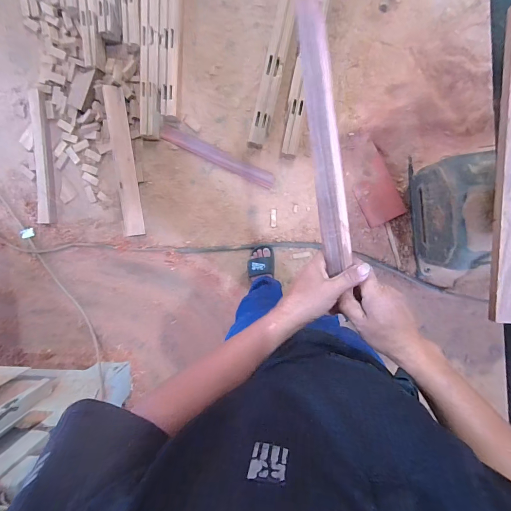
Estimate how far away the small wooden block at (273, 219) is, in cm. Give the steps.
Edge pixels: (273, 208), (273, 227)
Actual size ≈ 8.4 cm
Size in pixels = 227 - 208 = 19 px
Focal length ≈ 300 px
Distance = focal length · actual size / size in pixels = 300 · 8.4 / 19 = 132.6 cm
